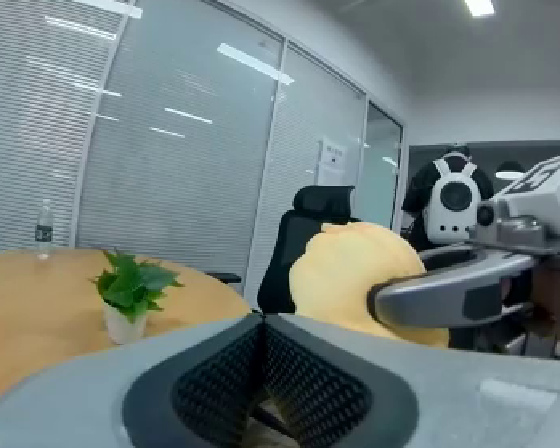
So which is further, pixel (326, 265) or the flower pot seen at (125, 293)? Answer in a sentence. The flower pot seen at (125, 293) is more distant.
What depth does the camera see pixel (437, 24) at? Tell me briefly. Looks like 210.7 centimeters.
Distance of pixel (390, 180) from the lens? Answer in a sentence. The depth is 279.4 centimeters.
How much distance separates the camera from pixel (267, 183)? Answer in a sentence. Its depth is about 167.8 centimeters.
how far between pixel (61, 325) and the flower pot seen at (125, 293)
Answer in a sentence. That's roughly 22.0 centimeters.
